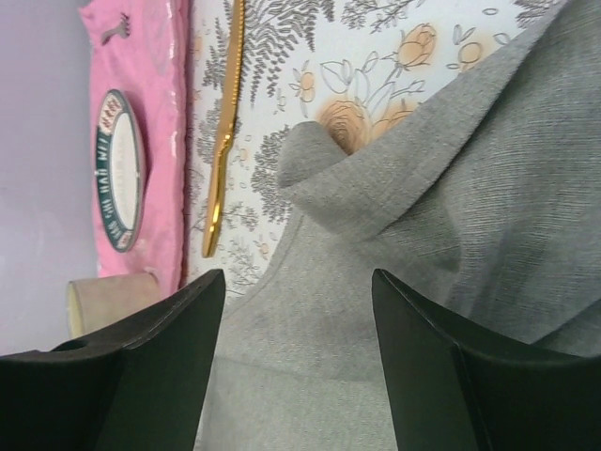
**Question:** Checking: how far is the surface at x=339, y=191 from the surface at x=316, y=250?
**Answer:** About 0.072 m

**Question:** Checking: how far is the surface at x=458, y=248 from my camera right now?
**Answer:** About 0.144 m

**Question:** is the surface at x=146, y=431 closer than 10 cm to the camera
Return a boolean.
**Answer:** True

